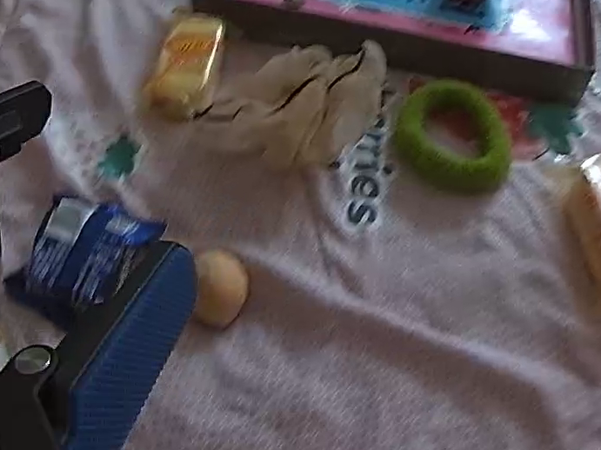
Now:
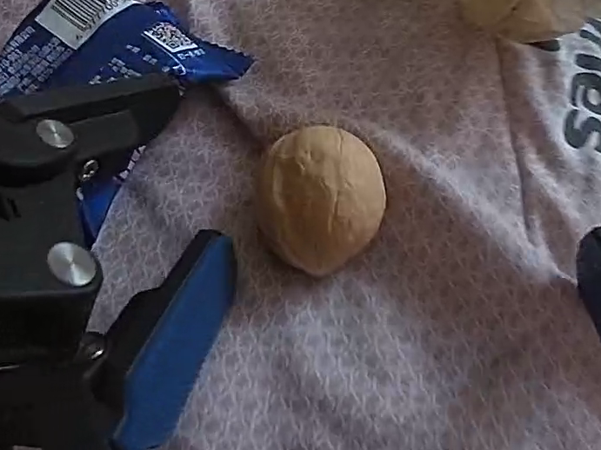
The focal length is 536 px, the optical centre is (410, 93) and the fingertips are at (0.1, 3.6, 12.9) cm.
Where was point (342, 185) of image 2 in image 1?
[221, 279]
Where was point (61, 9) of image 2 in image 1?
[56, 224]
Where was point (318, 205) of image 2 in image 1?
[211, 293]
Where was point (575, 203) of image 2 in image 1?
[354, 257]
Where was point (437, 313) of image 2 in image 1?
[286, 329]
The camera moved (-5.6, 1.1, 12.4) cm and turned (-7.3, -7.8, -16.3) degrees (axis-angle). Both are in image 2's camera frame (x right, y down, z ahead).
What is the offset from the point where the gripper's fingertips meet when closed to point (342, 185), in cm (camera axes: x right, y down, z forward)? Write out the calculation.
Same point in image 1: (221, 279)
Lens distortion: too large to triangulate
Depth by eye ≈ 11.7 cm
Right of the camera = (x − centre x) × depth ÷ focal length = (342 − 410) × 11.7 ÷ 536 = -1.5 cm
Down from the camera = (y − centre y) × depth ÷ focal length = (185 − 93) × 11.7 ÷ 536 = 2.0 cm
From the fingertips = (right, down, depth) − fingertips = (-1.5, 2.0, 11.7) − (0.1, 3.6, 12.9) = (-1.6, -1.6, -1.2) cm
Would the fingertips close on that exact spot? no
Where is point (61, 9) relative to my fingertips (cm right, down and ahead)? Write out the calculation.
Same point in image 1: (56, 224)
Lens distortion: too large to triangulate
Depth by eye ≈ 12.8 cm
Right of the camera ≈ -10.0 cm
Down from the camera ≈ -2.4 cm
From the fingertips = (right, down, depth) − fingertips = (-10.0, -2.4, 12.8) − (0.1, 3.6, 12.9) = (-10.1, -6.0, -0.1) cm
Would the fingertips close on that exact spot? no
